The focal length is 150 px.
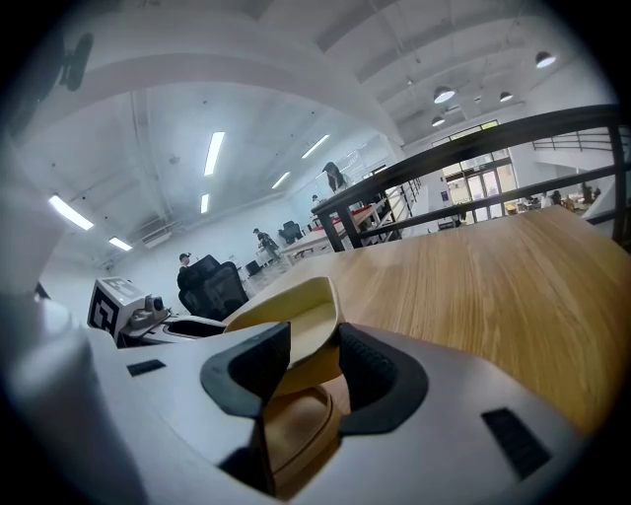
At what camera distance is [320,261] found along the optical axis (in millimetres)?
740

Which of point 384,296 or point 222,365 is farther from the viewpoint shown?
point 384,296

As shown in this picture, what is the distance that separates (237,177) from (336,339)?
222.74 inches

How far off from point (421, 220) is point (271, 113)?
13.384 ft

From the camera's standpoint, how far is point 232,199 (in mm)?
5248

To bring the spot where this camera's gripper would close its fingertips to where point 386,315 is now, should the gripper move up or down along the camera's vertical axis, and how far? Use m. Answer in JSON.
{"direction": "down", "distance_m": 0.071}

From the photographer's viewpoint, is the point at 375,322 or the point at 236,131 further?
the point at 236,131

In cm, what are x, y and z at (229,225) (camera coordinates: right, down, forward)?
(-321.8, -93.0, 510.3)

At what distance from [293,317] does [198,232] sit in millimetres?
5980

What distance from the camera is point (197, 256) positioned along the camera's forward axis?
4351mm

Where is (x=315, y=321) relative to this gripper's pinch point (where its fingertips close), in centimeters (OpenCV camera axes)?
(0.8, 2.2, 4.3)

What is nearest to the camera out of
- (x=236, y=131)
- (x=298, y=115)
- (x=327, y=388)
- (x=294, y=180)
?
(x=327, y=388)

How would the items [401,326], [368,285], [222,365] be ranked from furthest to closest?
1. [368,285]
2. [401,326]
3. [222,365]

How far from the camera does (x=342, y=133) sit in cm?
391.7

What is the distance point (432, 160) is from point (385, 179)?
18.7 cm

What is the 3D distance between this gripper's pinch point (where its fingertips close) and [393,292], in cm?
26.8

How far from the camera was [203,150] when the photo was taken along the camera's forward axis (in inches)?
99.97

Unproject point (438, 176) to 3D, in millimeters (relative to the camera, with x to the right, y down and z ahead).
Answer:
(4440, -2668, 4112)

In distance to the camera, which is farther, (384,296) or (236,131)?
(236,131)

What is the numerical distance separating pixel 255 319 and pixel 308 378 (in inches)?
4.24

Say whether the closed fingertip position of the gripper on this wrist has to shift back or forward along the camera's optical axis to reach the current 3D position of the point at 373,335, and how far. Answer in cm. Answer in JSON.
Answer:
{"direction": "back", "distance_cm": 3.2}

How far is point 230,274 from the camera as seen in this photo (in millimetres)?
1061

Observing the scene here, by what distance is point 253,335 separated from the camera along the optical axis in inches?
3.02

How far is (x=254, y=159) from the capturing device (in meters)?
4.101

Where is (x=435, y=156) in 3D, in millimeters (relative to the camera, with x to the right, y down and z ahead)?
(403, -314, 366)

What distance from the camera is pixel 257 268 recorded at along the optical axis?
5.307m

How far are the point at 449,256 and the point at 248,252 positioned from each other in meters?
5.816
